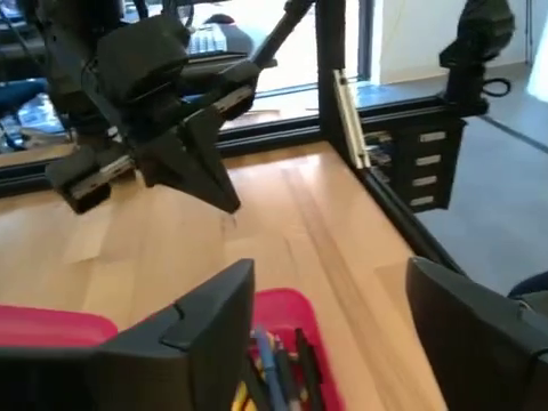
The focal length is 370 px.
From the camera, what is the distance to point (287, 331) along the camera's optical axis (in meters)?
0.297

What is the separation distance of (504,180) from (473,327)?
2246mm

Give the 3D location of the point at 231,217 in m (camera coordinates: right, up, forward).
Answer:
(-0.053, -0.015, 0.463)

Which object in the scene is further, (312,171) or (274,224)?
(312,171)

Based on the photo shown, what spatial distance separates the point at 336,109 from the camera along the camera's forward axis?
56.8cm

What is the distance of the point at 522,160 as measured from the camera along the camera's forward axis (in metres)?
2.117

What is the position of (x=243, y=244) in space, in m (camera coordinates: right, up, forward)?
(-0.034, -0.044, 0.416)

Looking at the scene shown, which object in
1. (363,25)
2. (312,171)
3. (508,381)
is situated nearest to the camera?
(508,381)

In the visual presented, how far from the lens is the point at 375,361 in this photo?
28.3 cm

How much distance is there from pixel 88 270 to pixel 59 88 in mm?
240

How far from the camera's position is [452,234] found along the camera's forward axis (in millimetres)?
1649

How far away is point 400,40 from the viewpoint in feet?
10.273

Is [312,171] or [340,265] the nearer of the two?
[340,265]

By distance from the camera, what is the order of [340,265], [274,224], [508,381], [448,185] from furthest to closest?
[448,185]
[274,224]
[340,265]
[508,381]

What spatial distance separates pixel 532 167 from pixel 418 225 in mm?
2116

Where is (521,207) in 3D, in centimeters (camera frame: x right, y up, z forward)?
(121.3, -0.9, 176.3)

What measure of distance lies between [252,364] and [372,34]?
3.503 metres

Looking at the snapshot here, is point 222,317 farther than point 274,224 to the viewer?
No

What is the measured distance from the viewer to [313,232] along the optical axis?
42.3cm

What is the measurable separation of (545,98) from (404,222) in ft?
10.335

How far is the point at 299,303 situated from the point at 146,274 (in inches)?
7.15

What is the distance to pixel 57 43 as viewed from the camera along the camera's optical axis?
294 mm

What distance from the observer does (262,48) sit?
0.519 m
